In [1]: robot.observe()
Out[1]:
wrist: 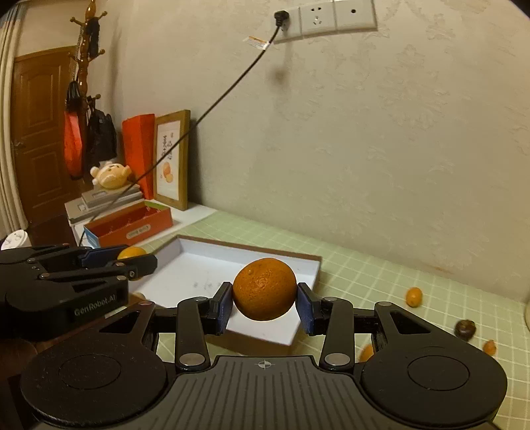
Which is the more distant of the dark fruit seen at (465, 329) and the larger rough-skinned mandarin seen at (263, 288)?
the dark fruit
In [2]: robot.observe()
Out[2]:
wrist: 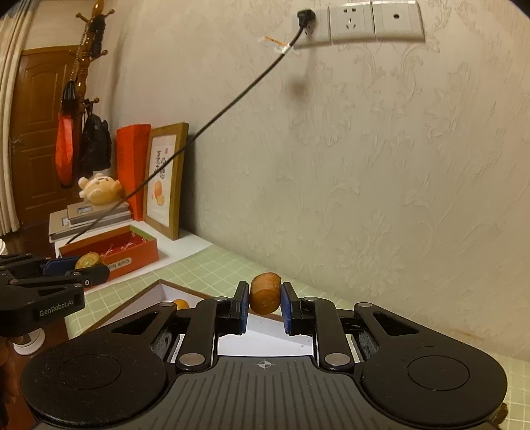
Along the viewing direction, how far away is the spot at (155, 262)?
roughly 0.576 m
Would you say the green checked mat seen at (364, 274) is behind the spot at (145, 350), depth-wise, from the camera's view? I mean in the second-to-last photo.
yes
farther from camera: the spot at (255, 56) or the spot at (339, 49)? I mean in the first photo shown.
the spot at (255, 56)
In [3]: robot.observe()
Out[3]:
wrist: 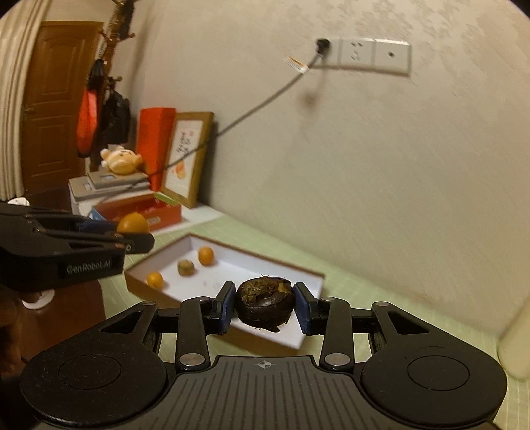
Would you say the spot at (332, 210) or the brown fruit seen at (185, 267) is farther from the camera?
the spot at (332, 210)
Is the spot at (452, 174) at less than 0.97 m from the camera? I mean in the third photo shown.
yes
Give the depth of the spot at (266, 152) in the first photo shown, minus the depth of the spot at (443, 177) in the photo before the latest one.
0.323 m
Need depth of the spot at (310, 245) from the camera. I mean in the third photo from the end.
roughly 0.561 m
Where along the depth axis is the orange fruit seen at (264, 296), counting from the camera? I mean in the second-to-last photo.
roughly 0.128 m
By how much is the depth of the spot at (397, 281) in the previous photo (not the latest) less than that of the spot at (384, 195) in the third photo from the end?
0.075 m
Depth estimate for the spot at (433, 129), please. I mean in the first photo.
roughly 0.353 m
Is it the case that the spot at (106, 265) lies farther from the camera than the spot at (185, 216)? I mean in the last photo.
no
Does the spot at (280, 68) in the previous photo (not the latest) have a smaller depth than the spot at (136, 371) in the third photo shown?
no
